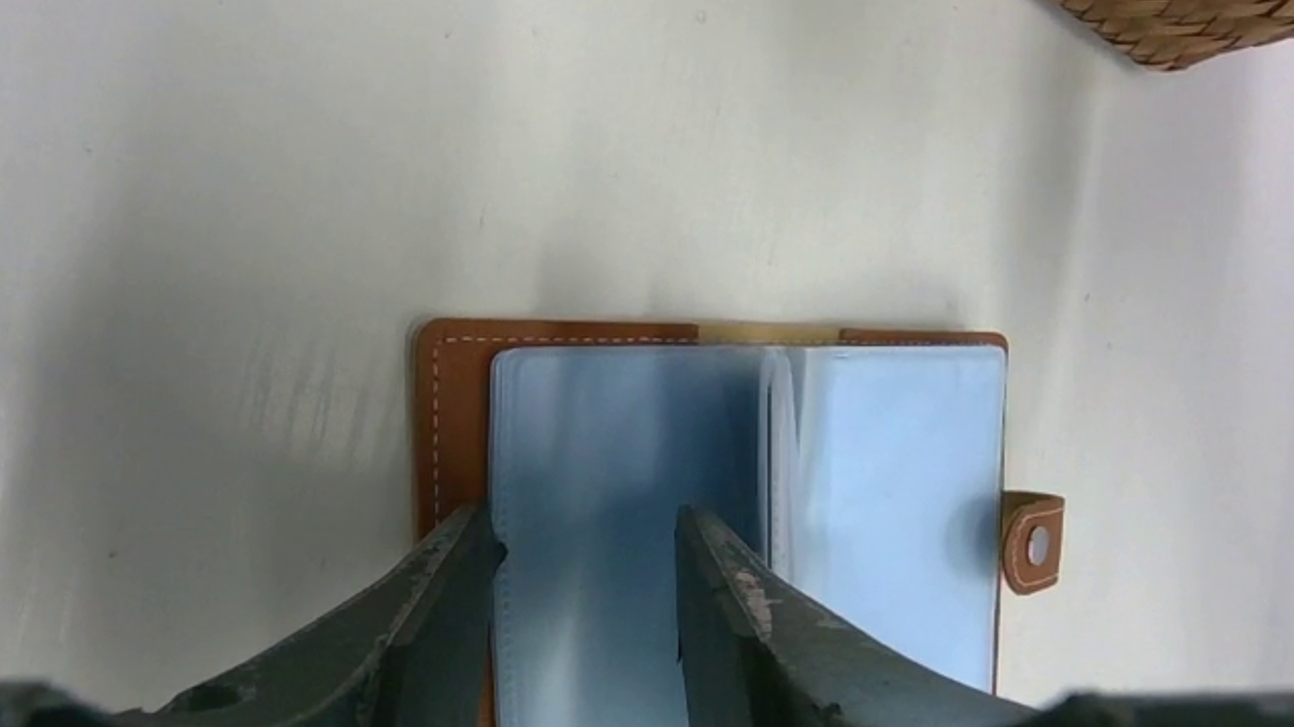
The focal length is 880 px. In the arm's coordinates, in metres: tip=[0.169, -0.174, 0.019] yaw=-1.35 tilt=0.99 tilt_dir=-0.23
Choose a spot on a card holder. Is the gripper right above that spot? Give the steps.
Card holder: pixel (894, 476)
Going straight down, the gripper lands at: (555, 521)
Error right in the picture ≈ 0.081 m
Error up in the picture ≈ 0.004 m
Picture right, in the arm's axes = (cos(yaw), sin(yaw)) = (cos(-1.35), sin(-1.35)) = (0.219, -0.976)
Picture up, in the arm's axes = (-sin(yaw), cos(yaw)) = (0.976, 0.219)
Move = error right × picture right + error up × picture up = 0.081 × (0.219, -0.976) + 0.004 × (0.976, 0.219) = (0.022, -0.078) m
Goal = tip + move = (0.169, -0.174) + (0.022, -0.078) = (0.191, -0.252) m
Length of the move = √(0.022² + (-0.078)²) = 0.081 m
Lined up (within 0.02 m)? 0.081 ≥ 0.02, so no
